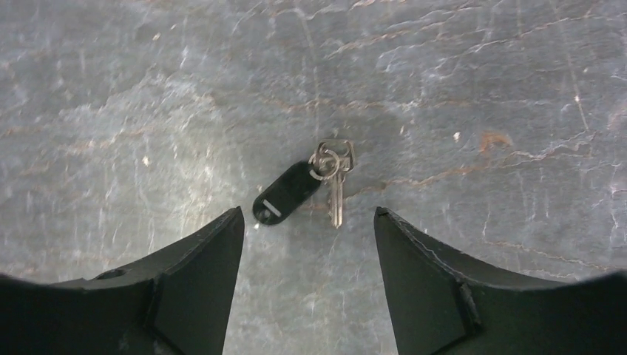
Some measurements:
depth reading for the point at 597,86 = 18.6 centimeters
straight-line distance the black-headed key seen at 287,191 to the point at 237,67 = 8.0 centimeters
distance from camera to the black-headed key seen at 287,191 = 19.3 centimeters
the point at 364,58 z-depth = 18.7 centimeters
measured depth of the point at 237,67 = 18.9 centimeters
measured depth of the point at 249,72 = 19.0 centimeters
distance from the point at 364,58 to the point at 622,246 = 19.6 centimeters
camera range to the point at 461,154 = 19.2 centimeters
